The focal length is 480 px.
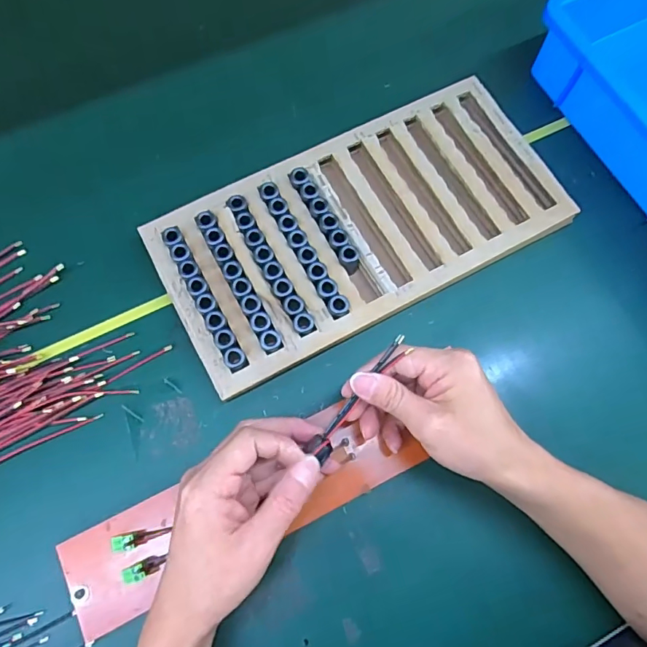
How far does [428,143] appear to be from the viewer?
1.501ft

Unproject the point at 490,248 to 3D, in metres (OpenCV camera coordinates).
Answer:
(0.147, -0.066, 0.421)

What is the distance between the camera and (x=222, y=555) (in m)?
0.29

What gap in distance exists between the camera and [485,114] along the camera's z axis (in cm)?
46.7

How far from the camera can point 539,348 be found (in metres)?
0.42

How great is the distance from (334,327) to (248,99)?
26.5 cm

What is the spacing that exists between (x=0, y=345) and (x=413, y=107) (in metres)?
0.43

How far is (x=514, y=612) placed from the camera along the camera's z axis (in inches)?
14.41

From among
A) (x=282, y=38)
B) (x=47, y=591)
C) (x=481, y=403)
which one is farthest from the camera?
(x=282, y=38)

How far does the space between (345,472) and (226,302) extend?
0.567 feet

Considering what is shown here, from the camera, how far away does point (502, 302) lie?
0.42 meters

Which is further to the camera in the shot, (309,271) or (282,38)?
(282,38)

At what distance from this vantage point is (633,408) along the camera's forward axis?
418 mm

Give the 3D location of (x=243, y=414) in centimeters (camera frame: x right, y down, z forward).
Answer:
(-6.7, 7.7, 40.3)

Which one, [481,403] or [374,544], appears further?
[374,544]

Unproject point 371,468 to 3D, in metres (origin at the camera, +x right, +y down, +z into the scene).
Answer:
(0.038, 0.116, 0.384)

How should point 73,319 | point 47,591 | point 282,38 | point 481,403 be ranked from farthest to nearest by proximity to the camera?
1. point 282,38
2. point 73,319
3. point 47,591
4. point 481,403

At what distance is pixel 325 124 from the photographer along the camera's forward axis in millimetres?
479

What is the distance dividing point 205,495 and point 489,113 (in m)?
0.42

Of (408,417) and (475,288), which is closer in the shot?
(408,417)

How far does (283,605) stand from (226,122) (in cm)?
43.8

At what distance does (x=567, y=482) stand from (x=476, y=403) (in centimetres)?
8.3

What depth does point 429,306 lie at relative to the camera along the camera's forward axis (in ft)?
1.39
